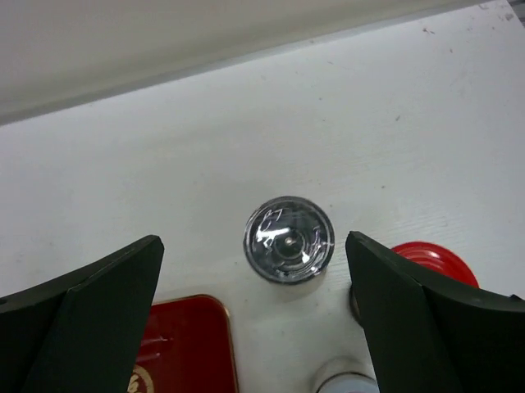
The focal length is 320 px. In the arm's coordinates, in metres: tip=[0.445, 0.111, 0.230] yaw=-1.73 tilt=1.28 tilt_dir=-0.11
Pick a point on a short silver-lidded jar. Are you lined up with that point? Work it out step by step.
Short silver-lidded jar: at (289, 232)
Where the gripper would land, going straight down: (276, 270)
Error right in the picture ≈ 0.009 m
Error up in the picture ≈ 0.025 m
Picture right, in the arm's axes = (cos(yaw), sin(yaw)) = (cos(-1.73), sin(-1.73)) = (-0.159, -0.987)
Picture up, in the arm's axes = (-sin(yaw), cos(yaw)) = (0.987, -0.159)
Move = error right × picture right + error up × picture up = 0.009 × (-0.159, -0.987) + 0.025 × (0.987, -0.159) = (0.023, -0.013) m
New position = tip + move = (0.445, 0.111) + (0.023, -0.013) = (0.468, 0.098) m
Length of the move = √(0.023² + (-0.013)²) = 0.026 m
Lined up (within 0.02 m)? 0.026 ≥ 0.02, so no
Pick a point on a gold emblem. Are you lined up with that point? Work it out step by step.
Gold emblem: at (139, 380)
Where the gripper would land, going straight down: (276, 270)
Error right in the picture ≈ -0.160 m
Error up in the picture ≈ -0.080 m
Picture right, in the arm's axes = (cos(yaw), sin(yaw)) = (cos(-1.73), sin(-1.73)) = (-0.159, -0.987)
Picture up, in the arm's axes = (-sin(yaw), cos(yaw)) = (0.987, -0.159)
Move = error right × picture right + error up × picture up = -0.160 × (-0.159, -0.987) + (-0.080) × (0.987, -0.159) = (-0.054, 0.171) m
New position = tip + move = (0.445, 0.111) + (-0.054, 0.171) = (0.391, 0.282) m
Length of the move = √((-0.054)² + 0.171²) = 0.179 m
Lined up (within 0.02 m)? 0.179 ≥ 0.02, so no
